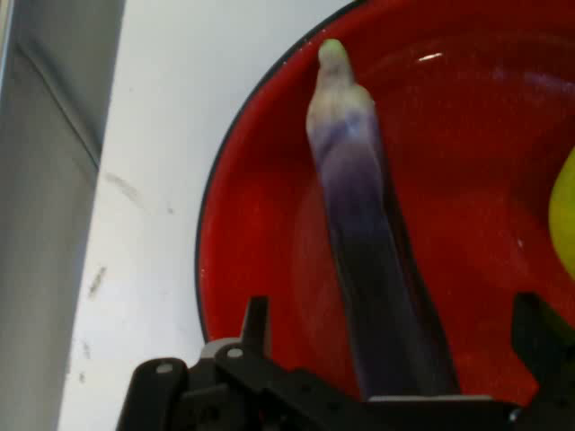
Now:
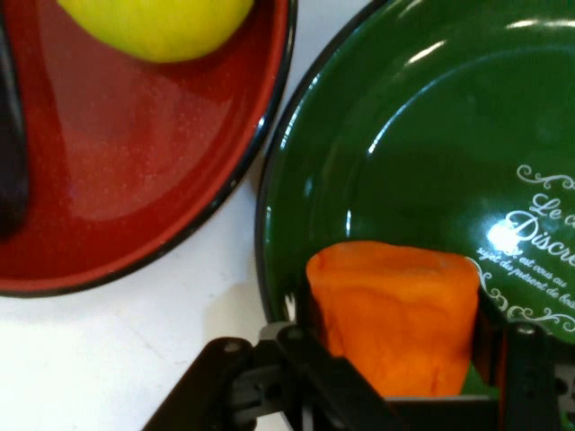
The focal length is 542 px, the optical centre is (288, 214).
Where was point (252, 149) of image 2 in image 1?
out of view
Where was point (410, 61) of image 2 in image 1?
out of view
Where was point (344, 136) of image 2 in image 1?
out of view
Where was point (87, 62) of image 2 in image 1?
[520, 286]
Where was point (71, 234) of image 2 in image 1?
out of view
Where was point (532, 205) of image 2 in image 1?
out of view
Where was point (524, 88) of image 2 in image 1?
out of view
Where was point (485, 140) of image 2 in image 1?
out of view
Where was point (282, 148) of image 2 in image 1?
out of view
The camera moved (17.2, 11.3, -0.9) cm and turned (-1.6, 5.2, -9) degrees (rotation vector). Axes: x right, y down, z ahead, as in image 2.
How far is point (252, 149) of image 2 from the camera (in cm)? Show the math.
In image 1: out of view, so can't triangulate
Depth by eye ≈ 22.1 cm
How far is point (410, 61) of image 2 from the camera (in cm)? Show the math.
In image 1: out of view, so can't triangulate
Depth by eye ≈ 22.6 cm
